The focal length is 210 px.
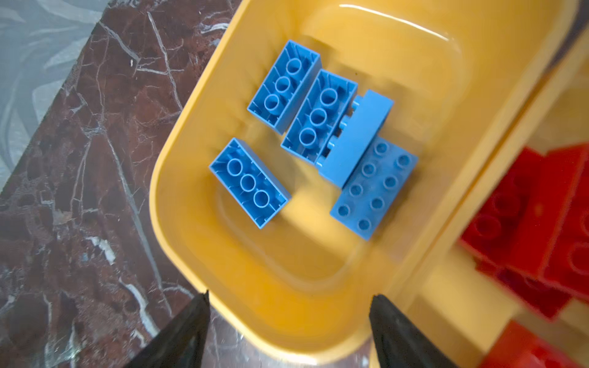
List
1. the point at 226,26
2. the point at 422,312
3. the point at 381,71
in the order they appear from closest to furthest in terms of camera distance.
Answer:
the point at 422,312 < the point at 381,71 < the point at 226,26

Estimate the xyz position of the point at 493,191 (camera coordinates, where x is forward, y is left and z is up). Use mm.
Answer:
(123, -123, -3)

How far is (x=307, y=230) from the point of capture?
17.1 centimetres

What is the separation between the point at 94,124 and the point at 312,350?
343 millimetres

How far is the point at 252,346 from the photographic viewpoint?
0.593 ft

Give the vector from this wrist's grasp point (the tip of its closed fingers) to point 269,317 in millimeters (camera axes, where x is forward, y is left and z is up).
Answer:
(31, 9, -24)

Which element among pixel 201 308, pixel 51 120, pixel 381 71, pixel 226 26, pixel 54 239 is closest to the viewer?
pixel 201 308

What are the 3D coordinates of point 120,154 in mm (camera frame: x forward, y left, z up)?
(249, 200, 35)

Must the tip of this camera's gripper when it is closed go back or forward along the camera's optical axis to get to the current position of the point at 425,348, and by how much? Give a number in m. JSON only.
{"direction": "back", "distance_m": 0.033}

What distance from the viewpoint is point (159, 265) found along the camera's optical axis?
218mm

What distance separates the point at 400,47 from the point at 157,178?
20.8 cm

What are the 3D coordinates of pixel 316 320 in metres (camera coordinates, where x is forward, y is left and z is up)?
(0.127, -0.018, -0.077)

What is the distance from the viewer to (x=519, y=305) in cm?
13.1

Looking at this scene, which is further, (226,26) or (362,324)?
(226,26)

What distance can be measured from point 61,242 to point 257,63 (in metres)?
0.323

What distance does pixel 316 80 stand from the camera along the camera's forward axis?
157mm

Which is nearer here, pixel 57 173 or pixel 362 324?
pixel 362 324

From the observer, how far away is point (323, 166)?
0.144 meters

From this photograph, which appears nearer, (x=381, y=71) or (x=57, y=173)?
(x=381, y=71)

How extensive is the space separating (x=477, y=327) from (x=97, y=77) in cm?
45.8

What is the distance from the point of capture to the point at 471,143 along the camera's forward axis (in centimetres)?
10.0

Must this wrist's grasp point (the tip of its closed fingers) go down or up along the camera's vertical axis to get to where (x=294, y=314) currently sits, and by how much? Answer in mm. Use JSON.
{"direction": "down", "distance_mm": 27}

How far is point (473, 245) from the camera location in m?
0.122

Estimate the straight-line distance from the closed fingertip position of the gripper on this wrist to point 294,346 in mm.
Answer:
33

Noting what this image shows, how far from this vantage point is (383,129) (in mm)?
164

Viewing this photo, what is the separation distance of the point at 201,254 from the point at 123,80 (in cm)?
25.2

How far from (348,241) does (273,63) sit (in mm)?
147
